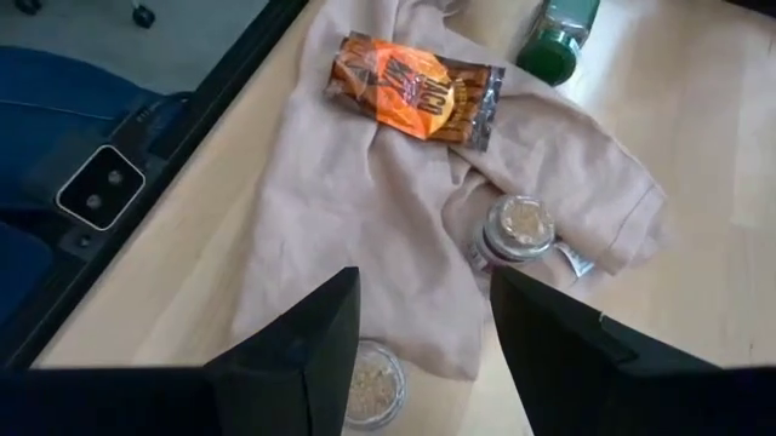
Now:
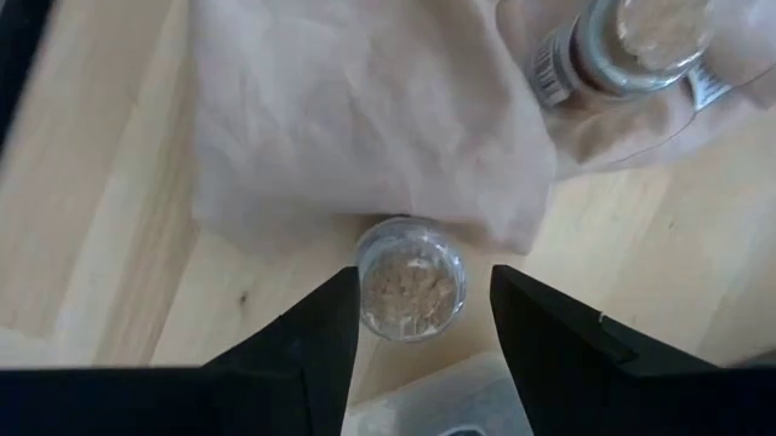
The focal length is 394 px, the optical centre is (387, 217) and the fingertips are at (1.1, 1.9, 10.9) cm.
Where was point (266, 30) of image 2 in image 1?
[300, 216]
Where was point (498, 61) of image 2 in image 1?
[440, 238]
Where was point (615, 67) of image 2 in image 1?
[506, 243]
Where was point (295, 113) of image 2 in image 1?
[312, 266]
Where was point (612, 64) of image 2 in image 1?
[505, 242]
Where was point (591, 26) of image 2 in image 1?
[490, 222]
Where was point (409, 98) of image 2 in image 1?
[385, 261]
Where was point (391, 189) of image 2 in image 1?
[373, 318]
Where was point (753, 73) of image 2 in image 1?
[598, 253]
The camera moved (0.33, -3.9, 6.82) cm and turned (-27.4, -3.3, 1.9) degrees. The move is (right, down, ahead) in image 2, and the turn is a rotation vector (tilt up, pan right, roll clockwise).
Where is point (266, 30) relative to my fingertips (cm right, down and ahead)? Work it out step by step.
Match in image 1: (300, 216)
Lens distortion: small
Corrected for the turn = (300, 216) rotated by (27.4, 3.3, -1.9) degrees = (311, 16)
Shift in x = 311 - 266 = 45 px
Pixels from centre = 311 - 387 = -76 px
Depth = (focal length * move right - pixels from centre * move ahead) / shift = (394 * 0.33 - (-76) * 6.82) / 45 = (130.02 - (-518.32)) / 45 = 648.34 / 45 = 14.4 cm
Right of the camera = (x - centre x) * depth / focal length = (266 - 387) * 14.4 / 394 = -4.4 cm
Down from the camera = (y - centre y) * depth / focal length = (30 - 217) * 14.4 / 394 = -6.8 cm
Offset = (right, down, depth) - fingertips = (-4.4, -6.8, 14.4) - (1.1, 1.9, 10.9) = (-5.5, -8.7, 3.5) cm
Between the fingers? no
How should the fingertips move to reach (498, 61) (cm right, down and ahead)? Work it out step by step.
Match in image 1: (440, 238)
Lens distortion: small
Corrected for the turn = (440, 238) rotated by (27.4, 3.3, -1.9) degrees = (467, 35)
Shift in x = 467 - 498 = -31 px
Pixels from centre = 467 - 387 = 80 px
Depth = (focal length * move right - pixels from centre * move ahead) / shift = (394 * 0.33 - 80 * 6.82) / (-31) = (130.02 - 545.6) / (-31) = -415.58 / (-31) = 13.4 cm
Right of the camera = (x - centre x) * depth / focal length = (498 - 387) * 13.4 / 394 = 3.8 cm
Down from the camera = (y - centre y) * depth / focal length = (61 - 217) * 13.4 / 394 = -5.3 cm
Offset = (right, down, depth) - fingertips = (3.8, -5.3, 13.4) - (1.1, 1.9, 10.9) = (2.7, -7.2, 2.5) cm
Between the fingers? no
